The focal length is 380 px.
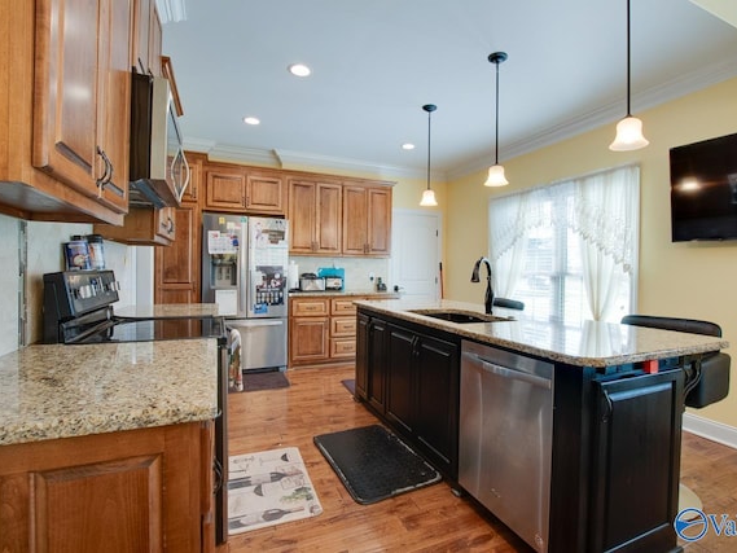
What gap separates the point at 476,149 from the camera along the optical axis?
472 cm

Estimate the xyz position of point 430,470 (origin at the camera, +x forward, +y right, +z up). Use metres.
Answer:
(2.27, 0.38, -1.16)

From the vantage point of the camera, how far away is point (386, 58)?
107 inches

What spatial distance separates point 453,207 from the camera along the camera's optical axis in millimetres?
5819

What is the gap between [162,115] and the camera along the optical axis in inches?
54.1

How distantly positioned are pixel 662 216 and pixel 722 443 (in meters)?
1.72

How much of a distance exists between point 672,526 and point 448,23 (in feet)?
9.31

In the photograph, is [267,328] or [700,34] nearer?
[700,34]

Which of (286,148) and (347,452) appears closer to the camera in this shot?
(347,452)

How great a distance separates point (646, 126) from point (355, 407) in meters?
3.45

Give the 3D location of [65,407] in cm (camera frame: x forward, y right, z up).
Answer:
(83, -63, -27)

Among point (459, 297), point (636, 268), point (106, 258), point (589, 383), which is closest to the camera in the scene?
point (589, 383)

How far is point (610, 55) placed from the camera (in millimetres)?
2553

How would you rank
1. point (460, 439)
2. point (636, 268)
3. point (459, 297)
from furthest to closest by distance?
1. point (459, 297)
2. point (636, 268)
3. point (460, 439)

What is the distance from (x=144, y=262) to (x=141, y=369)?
2.71m

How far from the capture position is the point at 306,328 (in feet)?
15.2

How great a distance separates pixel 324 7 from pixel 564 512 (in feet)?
8.99

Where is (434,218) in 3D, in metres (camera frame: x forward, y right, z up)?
(5.92, 1.04, 0.91)

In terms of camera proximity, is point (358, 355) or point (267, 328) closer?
point (358, 355)

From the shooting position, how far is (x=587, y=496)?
4.52 feet

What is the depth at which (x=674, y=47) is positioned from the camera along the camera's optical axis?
8.01 ft

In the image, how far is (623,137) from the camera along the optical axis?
205cm

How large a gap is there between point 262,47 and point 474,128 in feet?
7.55
